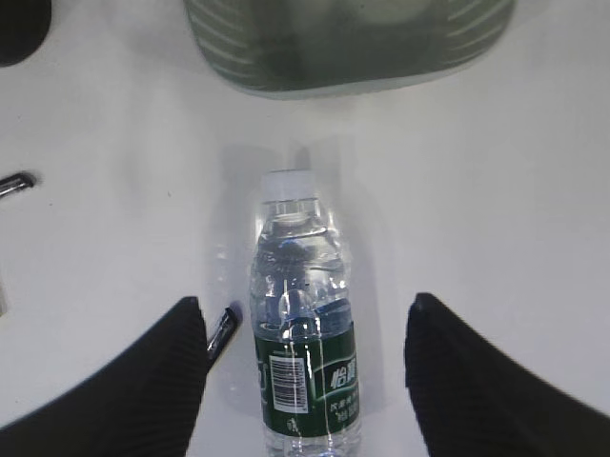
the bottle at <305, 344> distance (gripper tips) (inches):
5.8
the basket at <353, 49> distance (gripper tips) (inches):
8.4
